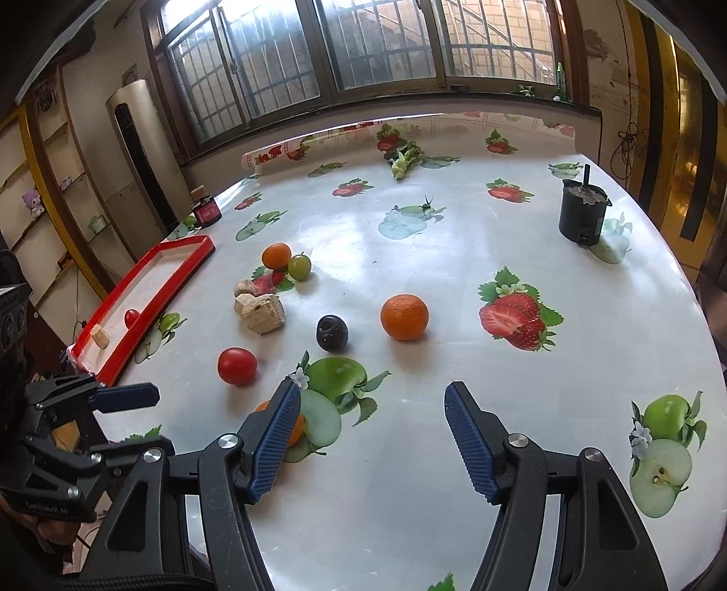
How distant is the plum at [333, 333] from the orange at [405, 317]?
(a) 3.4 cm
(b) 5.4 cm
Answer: b
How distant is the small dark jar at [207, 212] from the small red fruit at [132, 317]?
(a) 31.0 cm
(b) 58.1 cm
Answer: a
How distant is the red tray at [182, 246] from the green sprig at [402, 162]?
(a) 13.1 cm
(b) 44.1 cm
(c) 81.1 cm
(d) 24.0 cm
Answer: b
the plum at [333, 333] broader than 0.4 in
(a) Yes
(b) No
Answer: a
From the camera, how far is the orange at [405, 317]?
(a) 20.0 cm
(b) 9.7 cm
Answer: a
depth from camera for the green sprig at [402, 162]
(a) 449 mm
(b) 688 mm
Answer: a
